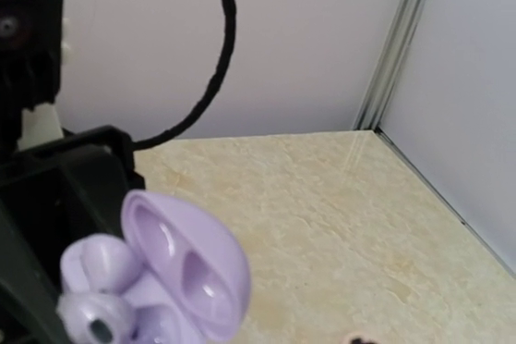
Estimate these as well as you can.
**Is the lilac charging case at pixel x=174, y=284 neither right of the centre nor in the exact middle of the photo?**
yes

**If the robot kept only the left half of the image, would the lilac charging case at pixel x=174, y=284 still be visible?**
yes

